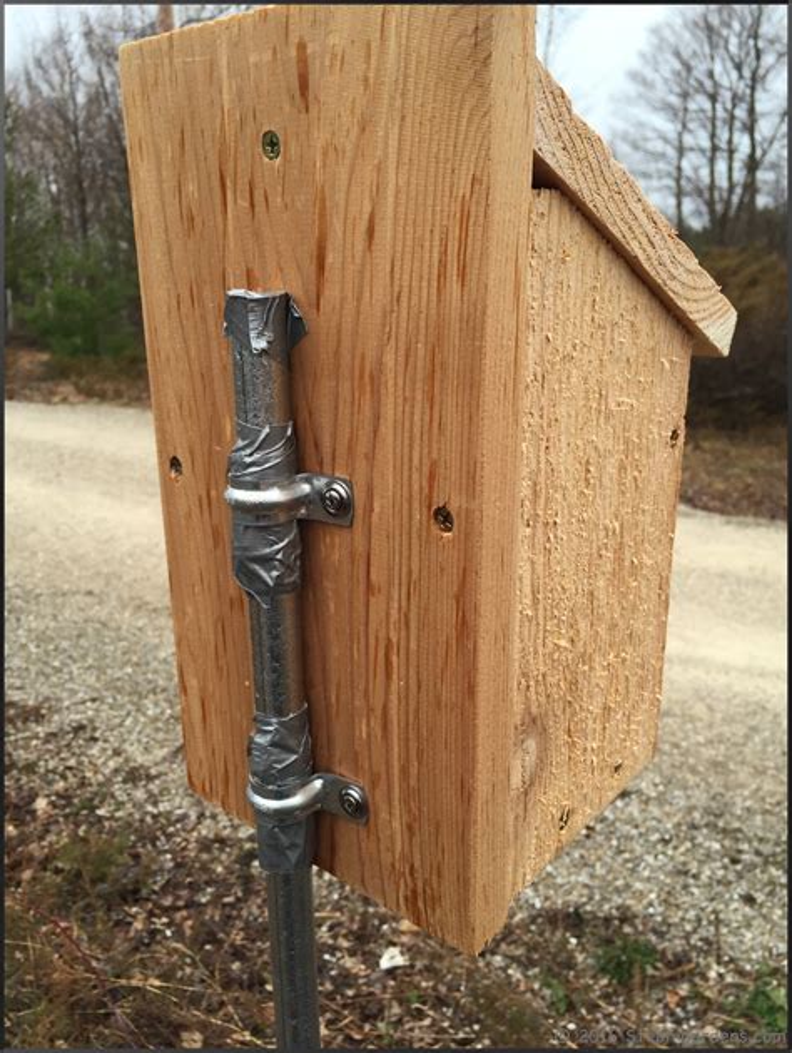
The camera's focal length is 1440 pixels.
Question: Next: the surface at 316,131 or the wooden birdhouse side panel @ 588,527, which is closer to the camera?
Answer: The surface at 316,131.

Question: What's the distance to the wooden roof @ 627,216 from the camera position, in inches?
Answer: 18.2 in.

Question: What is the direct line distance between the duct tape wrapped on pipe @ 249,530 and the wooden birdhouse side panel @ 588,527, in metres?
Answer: 0.124 m.

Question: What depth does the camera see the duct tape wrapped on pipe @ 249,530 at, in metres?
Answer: 0.427 m.

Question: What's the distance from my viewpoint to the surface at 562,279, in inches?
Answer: 17.4 in.

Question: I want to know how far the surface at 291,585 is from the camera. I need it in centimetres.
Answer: 43.0 cm.

